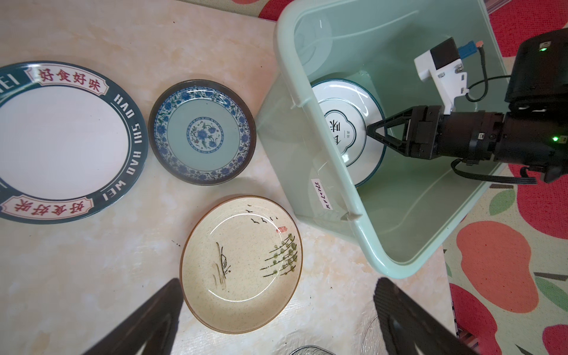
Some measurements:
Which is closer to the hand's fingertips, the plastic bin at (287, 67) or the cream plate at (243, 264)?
the plastic bin
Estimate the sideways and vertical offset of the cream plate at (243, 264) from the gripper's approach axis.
left 2.2 inches and down 6.6 inches
